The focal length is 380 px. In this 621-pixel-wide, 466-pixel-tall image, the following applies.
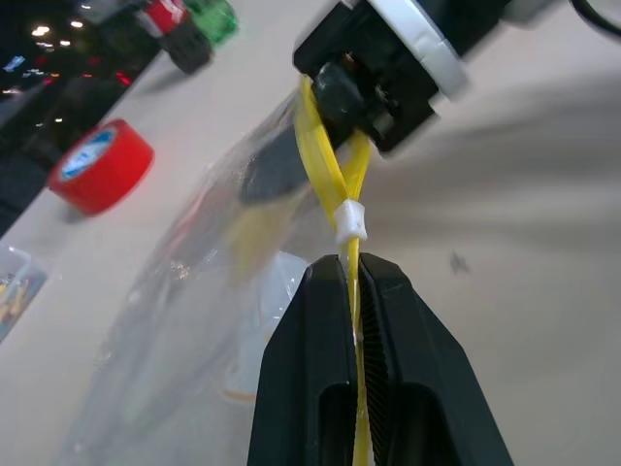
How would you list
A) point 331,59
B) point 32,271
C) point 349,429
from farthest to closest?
point 32,271 → point 331,59 → point 349,429

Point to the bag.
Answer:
(214, 292)

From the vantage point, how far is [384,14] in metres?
0.112

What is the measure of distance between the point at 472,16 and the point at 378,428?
0.443 ft

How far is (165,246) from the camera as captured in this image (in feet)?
0.944

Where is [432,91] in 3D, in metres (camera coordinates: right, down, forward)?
(0.042, -0.051, 0.133)

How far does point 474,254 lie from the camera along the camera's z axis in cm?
16.8

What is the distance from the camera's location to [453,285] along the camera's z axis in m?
0.165

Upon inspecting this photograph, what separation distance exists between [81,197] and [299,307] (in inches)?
15.67

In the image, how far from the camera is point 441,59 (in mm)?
117

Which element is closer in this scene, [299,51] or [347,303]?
[347,303]

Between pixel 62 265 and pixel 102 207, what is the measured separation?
7.0cm

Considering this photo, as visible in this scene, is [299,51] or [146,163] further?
[146,163]

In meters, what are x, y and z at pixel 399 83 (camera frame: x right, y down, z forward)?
(0.031, -0.054, 0.134)

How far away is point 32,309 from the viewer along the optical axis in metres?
0.344

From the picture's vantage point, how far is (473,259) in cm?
16.7

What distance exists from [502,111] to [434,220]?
0.078 meters

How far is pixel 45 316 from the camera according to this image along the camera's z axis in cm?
32.5
